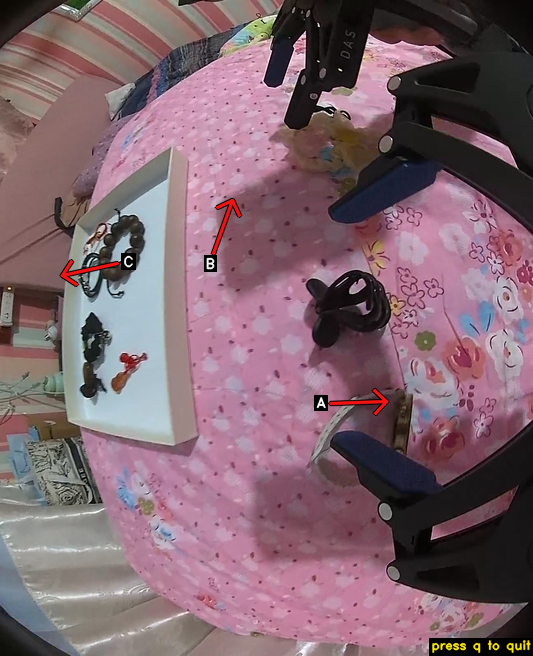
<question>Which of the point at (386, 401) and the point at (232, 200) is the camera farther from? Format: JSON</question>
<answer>{"result": "point at (232, 200)"}</answer>
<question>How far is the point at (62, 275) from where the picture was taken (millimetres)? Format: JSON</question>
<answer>{"result_mm": 832}</answer>
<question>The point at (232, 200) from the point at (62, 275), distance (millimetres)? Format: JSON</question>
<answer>{"result_mm": 1054}</answer>
